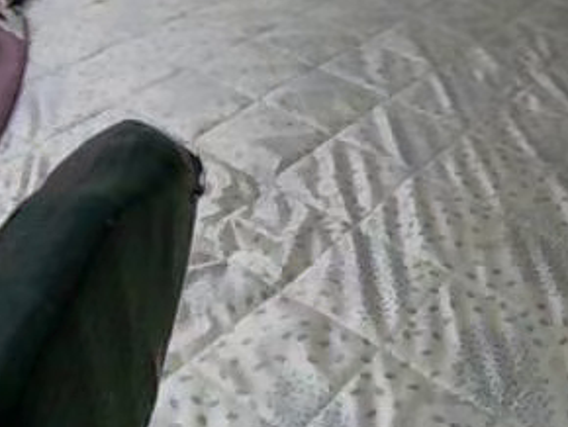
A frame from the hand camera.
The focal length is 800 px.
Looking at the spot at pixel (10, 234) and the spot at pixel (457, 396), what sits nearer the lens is the spot at pixel (10, 234).
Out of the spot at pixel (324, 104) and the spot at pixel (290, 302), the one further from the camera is the spot at pixel (324, 104).
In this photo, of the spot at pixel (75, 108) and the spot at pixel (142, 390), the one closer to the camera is the spot at pixel (142, 390).
